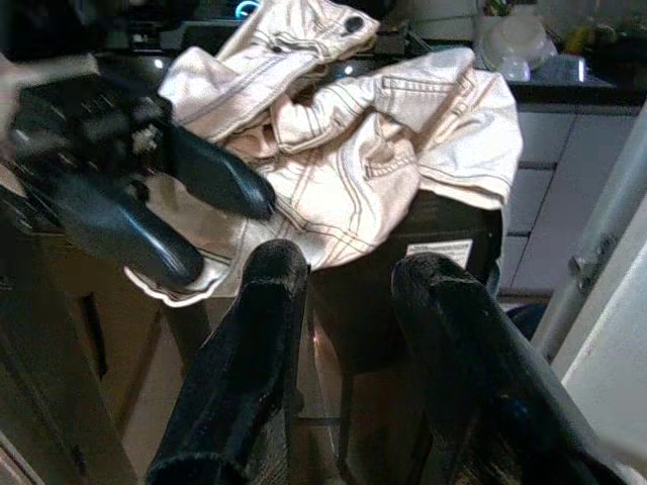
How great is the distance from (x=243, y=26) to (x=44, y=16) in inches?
6.79

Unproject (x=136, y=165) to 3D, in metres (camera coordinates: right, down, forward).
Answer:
(-0.088, -0.033, 0.197)

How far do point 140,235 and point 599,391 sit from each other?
36.5 cm

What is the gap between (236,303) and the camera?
0.075 m

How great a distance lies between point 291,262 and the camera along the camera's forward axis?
89mm

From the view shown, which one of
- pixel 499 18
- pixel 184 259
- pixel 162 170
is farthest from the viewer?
pixel 499 18

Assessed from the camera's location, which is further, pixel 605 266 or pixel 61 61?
pixel 605 266

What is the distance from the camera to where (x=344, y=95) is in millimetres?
290

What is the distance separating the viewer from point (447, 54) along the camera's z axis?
12.24 inches

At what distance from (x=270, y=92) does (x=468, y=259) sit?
22.3 centimetres

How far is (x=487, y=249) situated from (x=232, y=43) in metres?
0.272

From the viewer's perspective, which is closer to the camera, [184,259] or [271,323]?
[271,323]

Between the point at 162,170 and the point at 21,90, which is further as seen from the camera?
the point at 162,170

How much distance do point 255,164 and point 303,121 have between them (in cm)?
4.5

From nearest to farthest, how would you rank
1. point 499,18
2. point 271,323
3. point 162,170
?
1. point 271,323
2. point 162,170
3. point 499,18

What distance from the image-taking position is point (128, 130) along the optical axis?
0.603 ft

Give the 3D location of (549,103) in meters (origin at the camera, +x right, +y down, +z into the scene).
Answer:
(0.452, -0.257, 0.803)

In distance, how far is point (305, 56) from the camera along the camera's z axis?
0.290 m

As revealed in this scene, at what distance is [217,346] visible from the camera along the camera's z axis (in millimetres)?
63

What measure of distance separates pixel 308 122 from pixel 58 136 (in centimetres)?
16.4

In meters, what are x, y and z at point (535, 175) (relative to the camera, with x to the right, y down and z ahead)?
(0.454, -0.123, 0.859)

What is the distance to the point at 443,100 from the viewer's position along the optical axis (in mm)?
307

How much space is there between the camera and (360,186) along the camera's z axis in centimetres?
28.6
